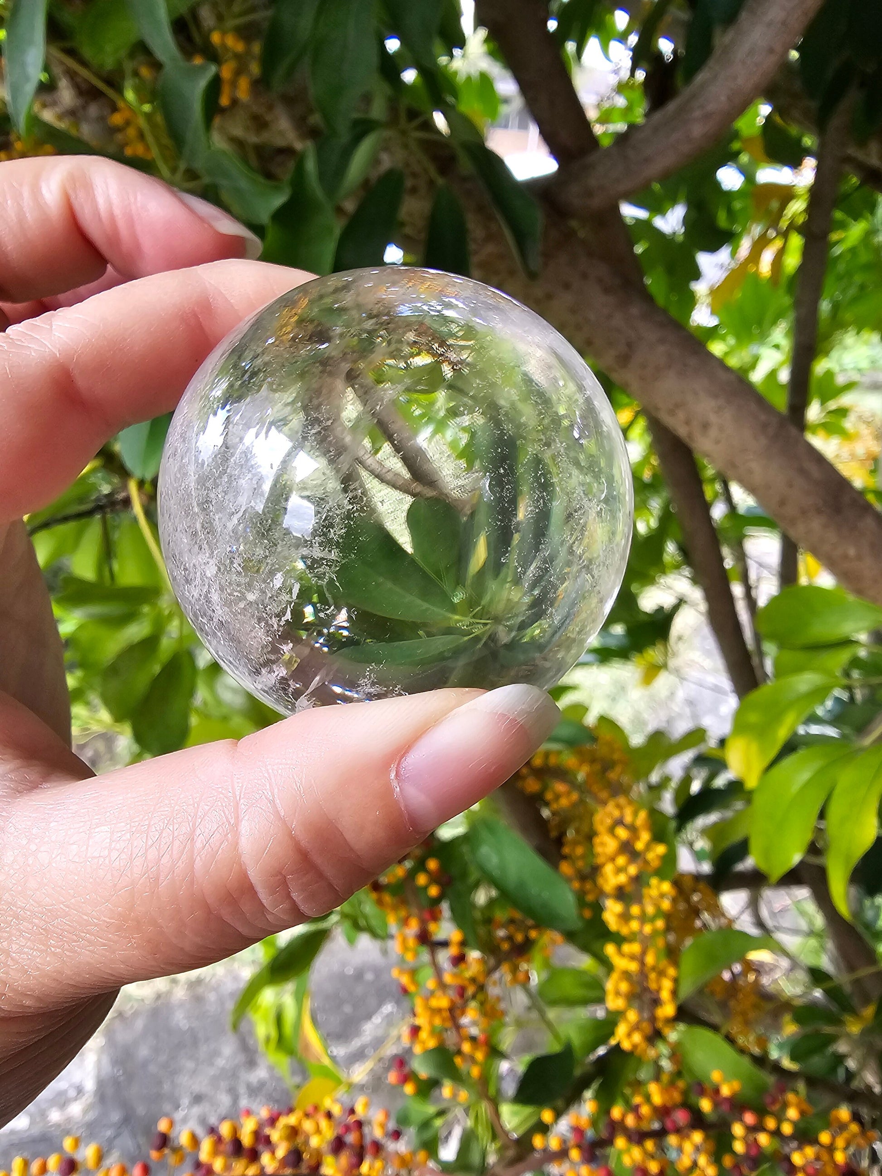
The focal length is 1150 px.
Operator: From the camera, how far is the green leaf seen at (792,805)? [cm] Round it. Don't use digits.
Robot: thirty-three centimetres
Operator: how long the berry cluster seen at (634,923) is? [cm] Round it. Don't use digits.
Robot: eight centimetres
